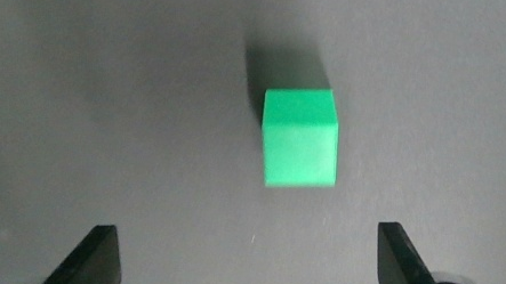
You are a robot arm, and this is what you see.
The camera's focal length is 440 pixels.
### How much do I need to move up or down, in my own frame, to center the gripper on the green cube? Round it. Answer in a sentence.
Seen from the wrist camera, the green cube sits off the gripper axis vertically, at 3 cm up.

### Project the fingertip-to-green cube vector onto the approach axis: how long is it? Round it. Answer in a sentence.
Along the tool axis, the green cube sits beyond the tool tip by 5 cm.

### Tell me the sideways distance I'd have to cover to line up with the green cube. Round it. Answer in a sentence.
Compared with the fingertips, the green cube sits off to the side by 2 cm right.

